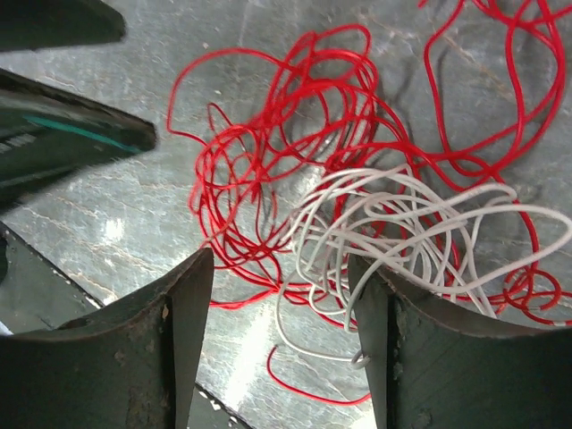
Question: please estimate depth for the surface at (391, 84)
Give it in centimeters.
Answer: Somewhere near 15.2 centimeters.

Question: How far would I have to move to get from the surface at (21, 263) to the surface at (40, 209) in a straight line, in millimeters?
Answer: Close to 72 millimeters.

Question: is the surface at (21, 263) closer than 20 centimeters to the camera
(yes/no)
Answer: No.

